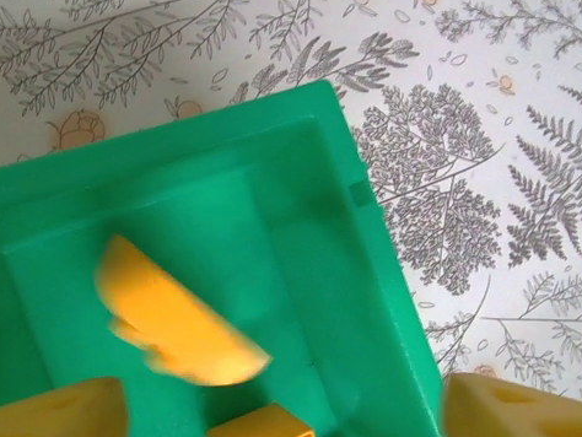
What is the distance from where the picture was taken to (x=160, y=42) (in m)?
0.202

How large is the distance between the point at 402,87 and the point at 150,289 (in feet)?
0.528

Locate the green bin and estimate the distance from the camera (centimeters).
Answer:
[345, 209], 13.9 centimeters

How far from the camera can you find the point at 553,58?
28.0 centimetres

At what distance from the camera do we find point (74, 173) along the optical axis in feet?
0.370

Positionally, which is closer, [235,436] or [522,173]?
[235,436]

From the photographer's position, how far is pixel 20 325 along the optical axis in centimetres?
15.6

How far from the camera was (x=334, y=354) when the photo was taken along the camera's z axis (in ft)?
0.597

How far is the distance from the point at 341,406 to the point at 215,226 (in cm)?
9.0

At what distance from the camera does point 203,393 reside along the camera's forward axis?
7.49 inches

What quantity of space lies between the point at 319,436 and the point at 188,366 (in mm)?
84

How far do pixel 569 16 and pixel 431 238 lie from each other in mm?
169

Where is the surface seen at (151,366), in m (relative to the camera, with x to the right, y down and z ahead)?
(-0.055, 0.058, 0.184)

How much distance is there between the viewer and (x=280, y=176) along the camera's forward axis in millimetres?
168

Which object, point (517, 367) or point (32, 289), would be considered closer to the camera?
point (32, 289)

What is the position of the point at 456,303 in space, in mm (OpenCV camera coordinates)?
(82, 43, 240)

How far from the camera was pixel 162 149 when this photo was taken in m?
0.121

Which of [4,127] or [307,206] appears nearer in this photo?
[307,206]
